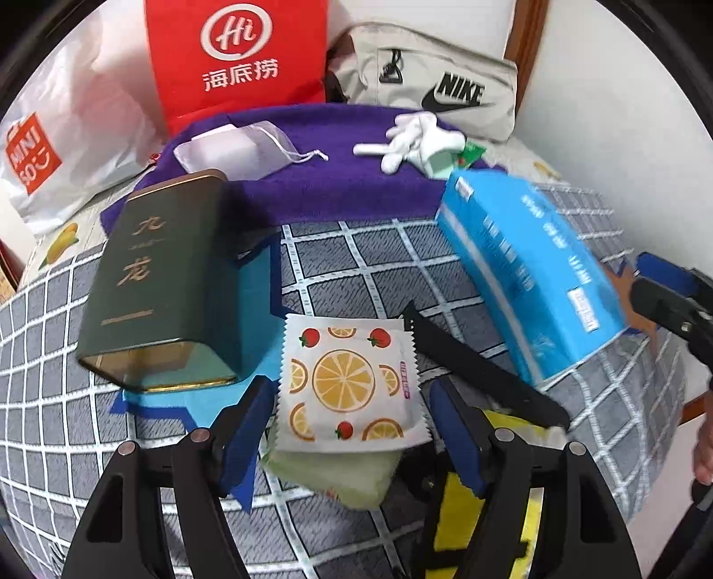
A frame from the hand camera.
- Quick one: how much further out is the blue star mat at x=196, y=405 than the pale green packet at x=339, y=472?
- roughly 1.3 inches
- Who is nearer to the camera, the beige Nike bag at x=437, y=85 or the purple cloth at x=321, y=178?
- the purple cloth
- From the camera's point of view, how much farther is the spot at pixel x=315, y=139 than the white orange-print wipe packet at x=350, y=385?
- roughly 6.5 inches
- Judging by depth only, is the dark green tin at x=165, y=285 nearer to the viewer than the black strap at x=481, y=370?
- yes
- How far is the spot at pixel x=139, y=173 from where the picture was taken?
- roughly 9.8 inches
